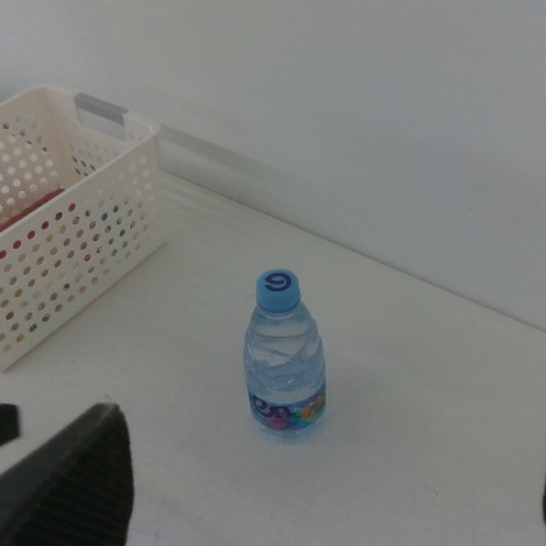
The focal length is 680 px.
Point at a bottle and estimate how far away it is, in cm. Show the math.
Position in the image: (288, 360)
Opposite edges: (245, 354), (322, 345)
Span in the image = √((322 - 245)² + (354 - 345)²) = 78 px
Actual span ≈ 5.9 cm
Distance from the camera = focal length · actual span / span in the image = 680 · 5.9 / 78 = 51.4 cm
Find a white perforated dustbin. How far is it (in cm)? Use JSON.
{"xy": [44, 228], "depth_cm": 60.8}
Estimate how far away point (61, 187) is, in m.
0.82
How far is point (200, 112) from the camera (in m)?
0.77
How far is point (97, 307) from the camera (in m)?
0.71
